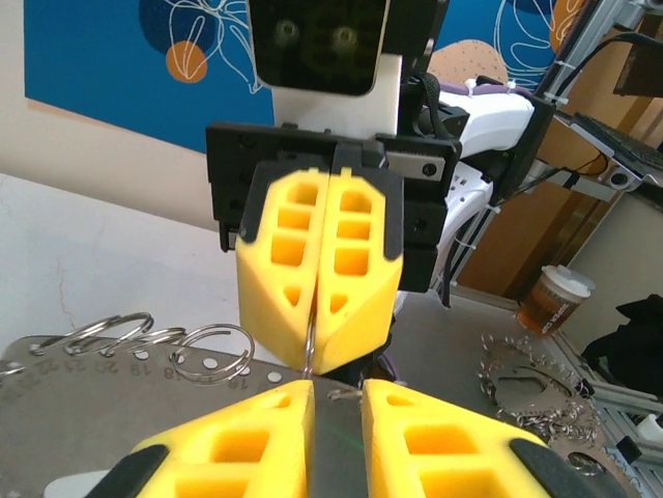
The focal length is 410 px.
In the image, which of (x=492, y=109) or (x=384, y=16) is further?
(x=492, y=109)

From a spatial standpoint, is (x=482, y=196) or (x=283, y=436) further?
(x=482, y=196)

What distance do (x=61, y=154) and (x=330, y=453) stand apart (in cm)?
63.9

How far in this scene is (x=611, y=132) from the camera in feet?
1.986

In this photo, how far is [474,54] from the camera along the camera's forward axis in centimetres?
63.3

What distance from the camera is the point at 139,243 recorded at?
63.2 cm

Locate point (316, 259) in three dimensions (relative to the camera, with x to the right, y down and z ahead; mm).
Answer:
(-5, 3, 119)

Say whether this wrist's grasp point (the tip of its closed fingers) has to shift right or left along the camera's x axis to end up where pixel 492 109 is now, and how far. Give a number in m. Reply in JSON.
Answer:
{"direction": "right", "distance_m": 0.142}

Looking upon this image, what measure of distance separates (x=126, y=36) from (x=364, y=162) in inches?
24.42

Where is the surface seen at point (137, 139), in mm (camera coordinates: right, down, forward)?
(-324, -181, 673)

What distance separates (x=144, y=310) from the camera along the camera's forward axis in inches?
20.43

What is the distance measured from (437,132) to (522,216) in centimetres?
84.1

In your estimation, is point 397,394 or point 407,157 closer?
point 397,394

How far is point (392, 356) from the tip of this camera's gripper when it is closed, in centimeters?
53.9

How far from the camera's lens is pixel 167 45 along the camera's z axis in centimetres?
60.7

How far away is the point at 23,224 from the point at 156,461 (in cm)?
66.6

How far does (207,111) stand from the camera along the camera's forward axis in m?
0.658

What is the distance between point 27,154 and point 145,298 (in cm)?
37.1

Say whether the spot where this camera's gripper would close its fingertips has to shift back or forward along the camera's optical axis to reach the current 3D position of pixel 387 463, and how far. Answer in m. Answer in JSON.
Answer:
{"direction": "back", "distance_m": 0.034}

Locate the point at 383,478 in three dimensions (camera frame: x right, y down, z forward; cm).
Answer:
(0.8, 3.4, 6.1)

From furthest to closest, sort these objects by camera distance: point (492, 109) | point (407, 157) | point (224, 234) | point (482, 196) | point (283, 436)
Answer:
point (482, 196) → point (492, 109) → point (224, 234) → point (407, 157) → point (283, 436)

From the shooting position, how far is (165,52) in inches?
24.12

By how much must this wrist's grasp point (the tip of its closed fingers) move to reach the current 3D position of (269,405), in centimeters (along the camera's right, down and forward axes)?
(-1.4, -0.5, -1.5)

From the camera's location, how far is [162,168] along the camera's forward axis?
0.699 m

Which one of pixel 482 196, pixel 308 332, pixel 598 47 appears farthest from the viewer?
pixel 598 47

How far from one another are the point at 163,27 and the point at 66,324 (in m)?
0.437

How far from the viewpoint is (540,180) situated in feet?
2.319
